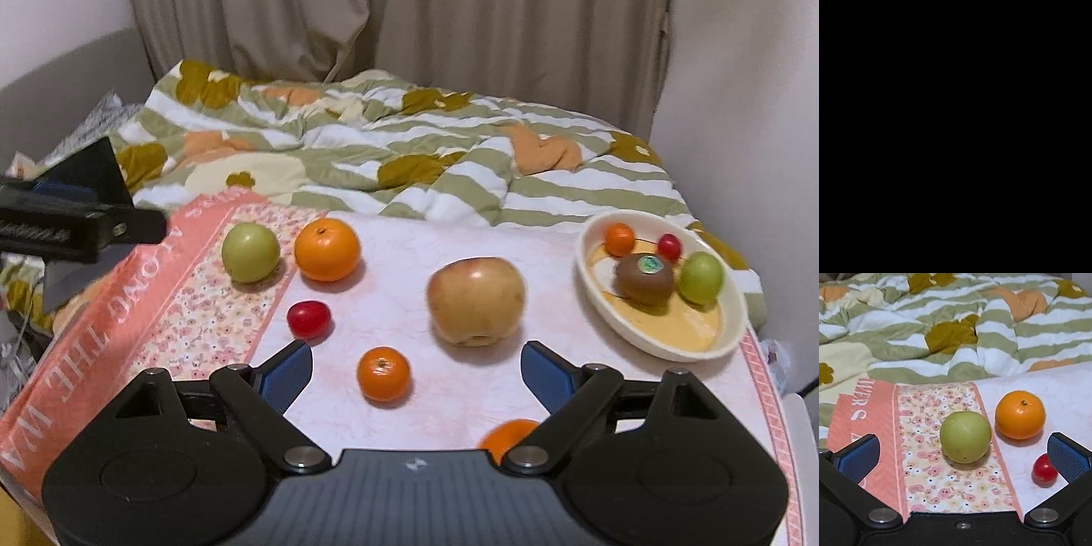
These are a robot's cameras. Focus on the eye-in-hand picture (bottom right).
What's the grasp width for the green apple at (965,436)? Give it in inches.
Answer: 2in
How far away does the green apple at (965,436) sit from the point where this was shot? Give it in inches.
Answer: 11in
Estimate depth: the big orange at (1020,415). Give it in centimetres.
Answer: 29cm
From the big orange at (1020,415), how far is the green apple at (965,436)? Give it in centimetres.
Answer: 7cm
